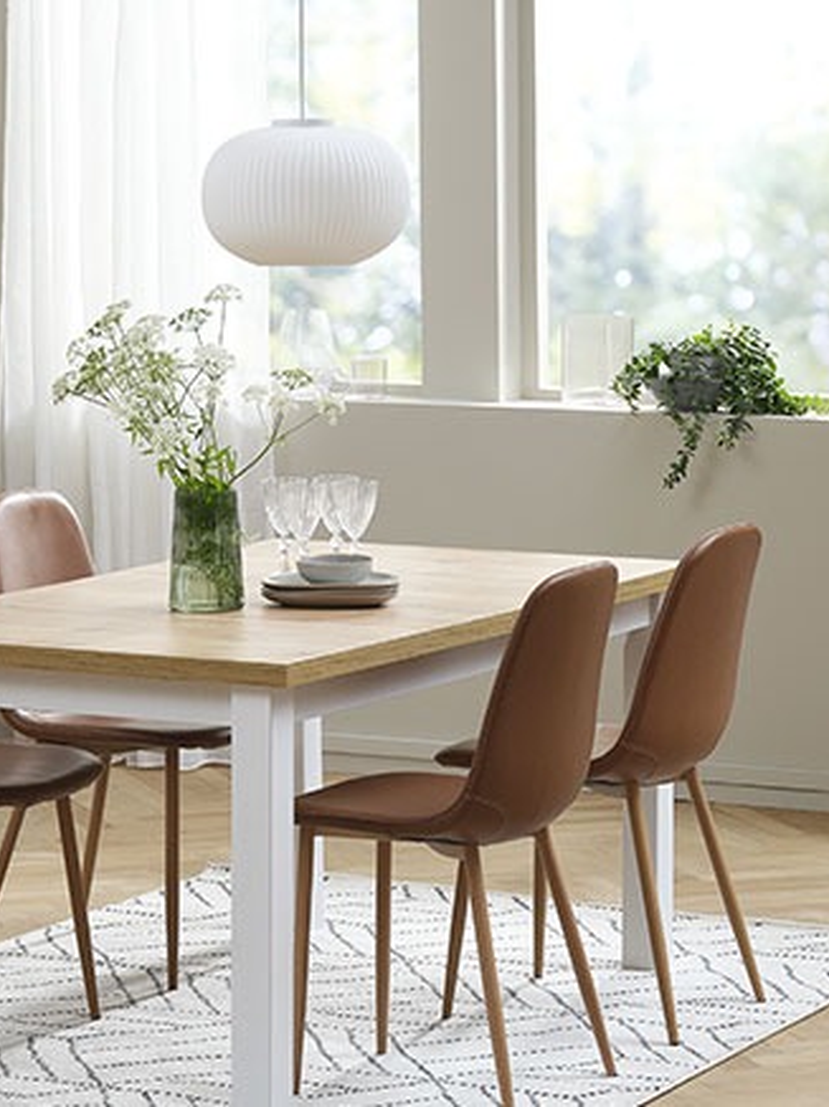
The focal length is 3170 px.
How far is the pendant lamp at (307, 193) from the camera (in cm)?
544.9
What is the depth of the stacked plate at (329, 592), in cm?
512.9
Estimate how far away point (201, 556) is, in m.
5.090
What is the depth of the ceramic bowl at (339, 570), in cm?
517.6
